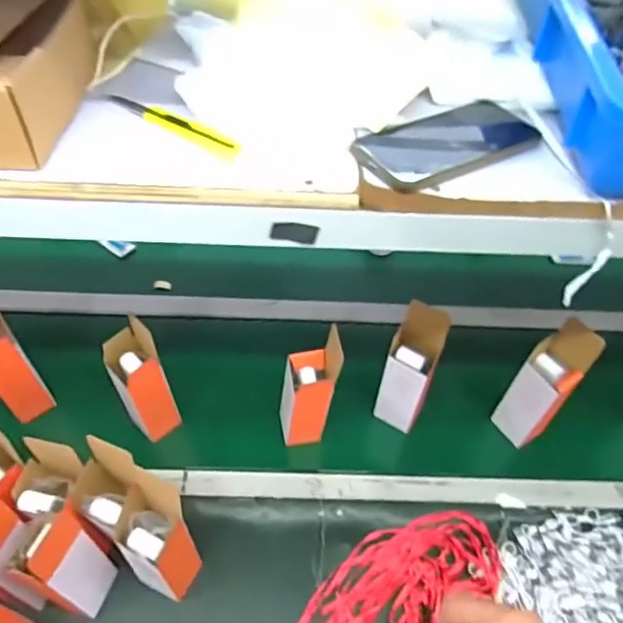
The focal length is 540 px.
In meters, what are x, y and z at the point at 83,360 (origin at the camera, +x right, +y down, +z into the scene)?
(-0.413, 0.088, 0.975)

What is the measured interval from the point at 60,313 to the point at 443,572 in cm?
73.5

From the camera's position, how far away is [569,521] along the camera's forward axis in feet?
2.62

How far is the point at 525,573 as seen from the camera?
0.73m

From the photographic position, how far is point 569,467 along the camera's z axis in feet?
3.16

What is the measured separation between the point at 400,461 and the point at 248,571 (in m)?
0.33

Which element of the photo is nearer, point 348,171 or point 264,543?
point 348,171

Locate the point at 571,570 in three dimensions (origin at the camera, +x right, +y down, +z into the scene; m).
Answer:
(0.351, 0.350, 0.727)

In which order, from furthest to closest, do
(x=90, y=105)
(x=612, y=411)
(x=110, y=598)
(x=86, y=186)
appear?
(x=612, y=411) > (x=110, y=598) > (x=90, y=105) > (x=86, y=186)

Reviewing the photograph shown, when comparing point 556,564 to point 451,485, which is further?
point 451,485

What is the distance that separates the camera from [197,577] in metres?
0.75

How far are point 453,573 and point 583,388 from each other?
409 millimetres

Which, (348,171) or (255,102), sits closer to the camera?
(348,171)

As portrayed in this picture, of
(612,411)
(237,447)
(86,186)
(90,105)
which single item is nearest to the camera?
(86,186)

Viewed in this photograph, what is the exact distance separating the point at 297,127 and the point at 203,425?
3.011 feet

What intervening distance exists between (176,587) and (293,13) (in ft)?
2.24

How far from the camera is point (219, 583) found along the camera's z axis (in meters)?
0.75

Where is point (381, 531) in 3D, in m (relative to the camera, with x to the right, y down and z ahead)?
(0.103, 0.325, 0.795)

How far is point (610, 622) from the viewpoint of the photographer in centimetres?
67.8

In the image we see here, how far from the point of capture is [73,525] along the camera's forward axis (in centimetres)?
60.0

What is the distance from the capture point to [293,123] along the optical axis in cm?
48.4

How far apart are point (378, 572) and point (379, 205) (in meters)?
0.55

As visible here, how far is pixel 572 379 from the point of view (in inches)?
29.79
